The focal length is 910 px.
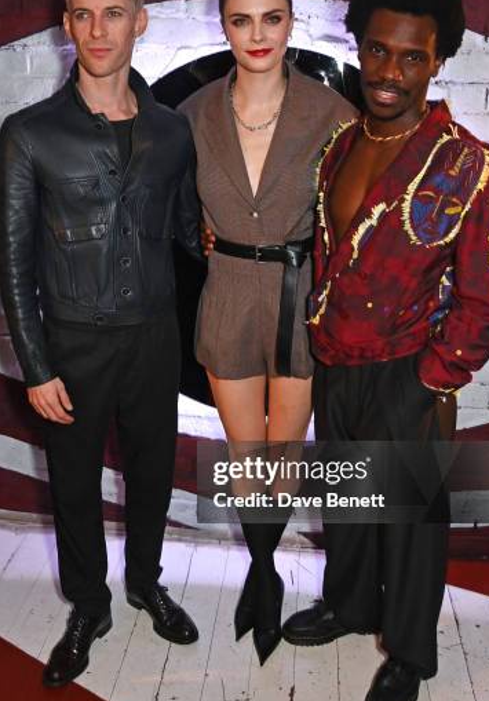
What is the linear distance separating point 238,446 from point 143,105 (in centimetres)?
102

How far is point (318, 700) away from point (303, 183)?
1431mm

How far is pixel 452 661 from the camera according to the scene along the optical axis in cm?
272

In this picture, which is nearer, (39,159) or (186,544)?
(39,159)

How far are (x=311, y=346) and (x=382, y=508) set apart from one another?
497 millimetres

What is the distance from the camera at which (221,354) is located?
100 inches

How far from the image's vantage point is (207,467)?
3339mm

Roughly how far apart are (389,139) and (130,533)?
1.41 meters

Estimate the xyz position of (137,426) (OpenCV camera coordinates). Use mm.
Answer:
(-310, 219, 2619)

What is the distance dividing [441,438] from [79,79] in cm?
135

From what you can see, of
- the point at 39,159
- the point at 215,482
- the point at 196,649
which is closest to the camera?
the point at 39,159

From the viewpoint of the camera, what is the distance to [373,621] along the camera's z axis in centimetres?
276

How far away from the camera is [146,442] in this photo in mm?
2647

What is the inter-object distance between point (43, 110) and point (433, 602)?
166 centimetres

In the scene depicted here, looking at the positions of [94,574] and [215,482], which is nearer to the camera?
[94,574]

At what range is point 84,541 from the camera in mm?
2641

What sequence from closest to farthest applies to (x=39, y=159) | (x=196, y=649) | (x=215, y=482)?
(x=39, y=159), (x=196, y=649), (x=215, y=482)

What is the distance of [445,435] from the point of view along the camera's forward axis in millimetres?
2418

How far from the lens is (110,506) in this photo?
344 cm

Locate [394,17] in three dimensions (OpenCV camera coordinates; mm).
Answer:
(359, -797, 2157)

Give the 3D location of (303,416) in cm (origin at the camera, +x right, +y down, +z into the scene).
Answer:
(18, 20, 269)

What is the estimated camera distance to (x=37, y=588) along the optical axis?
307 cm

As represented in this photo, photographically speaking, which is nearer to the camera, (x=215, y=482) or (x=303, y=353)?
(x=303, y=353)
